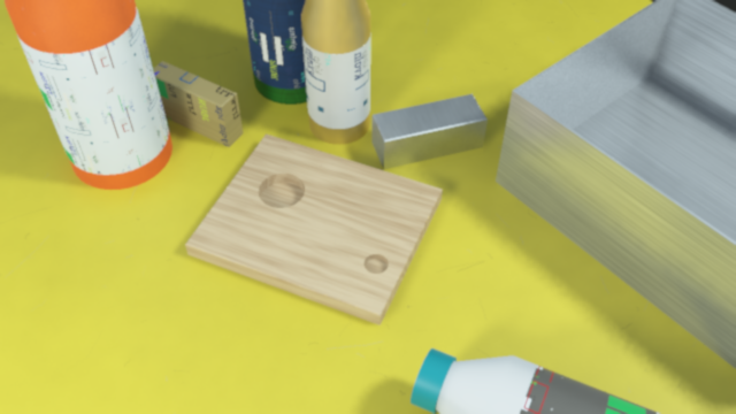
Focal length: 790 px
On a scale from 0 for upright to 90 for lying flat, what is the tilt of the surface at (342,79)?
0°
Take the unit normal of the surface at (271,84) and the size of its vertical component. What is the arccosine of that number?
89°
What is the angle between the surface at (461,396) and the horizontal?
42°
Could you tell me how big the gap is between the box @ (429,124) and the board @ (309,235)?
9 mm
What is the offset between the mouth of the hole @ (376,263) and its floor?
5 mm
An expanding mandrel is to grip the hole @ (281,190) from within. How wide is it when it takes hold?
30 mm
